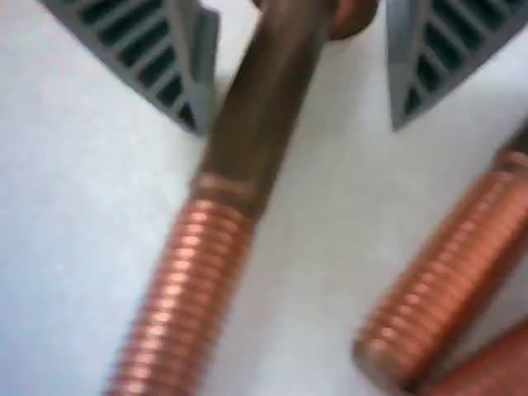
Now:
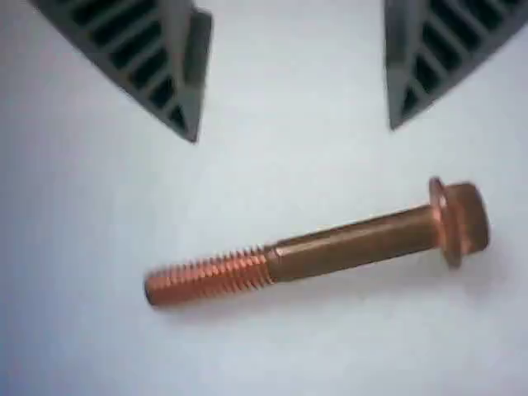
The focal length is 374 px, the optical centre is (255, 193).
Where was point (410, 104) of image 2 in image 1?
on the gripper
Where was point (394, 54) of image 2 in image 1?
on the gripper
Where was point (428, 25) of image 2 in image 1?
on the gripper
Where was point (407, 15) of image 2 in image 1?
on the gripper
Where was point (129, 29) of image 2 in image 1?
on the gripper
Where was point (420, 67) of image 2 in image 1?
on the gripper
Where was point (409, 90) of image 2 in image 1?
on the gripper
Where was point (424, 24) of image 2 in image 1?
on the gripper
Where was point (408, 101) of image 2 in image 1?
on the gripper
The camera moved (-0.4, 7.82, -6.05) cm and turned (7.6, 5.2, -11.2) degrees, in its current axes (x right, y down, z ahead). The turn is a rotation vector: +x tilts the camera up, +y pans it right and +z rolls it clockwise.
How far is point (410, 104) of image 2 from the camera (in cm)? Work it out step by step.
Match in image 1: it moves with the camera, so can't triangulate
Estimated depth ≈ 9.9 cm
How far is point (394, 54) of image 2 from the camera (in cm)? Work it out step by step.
Match in image 1: it moves with the camera, so can't triangulate
Estimated depth ≈ 9.2 cm
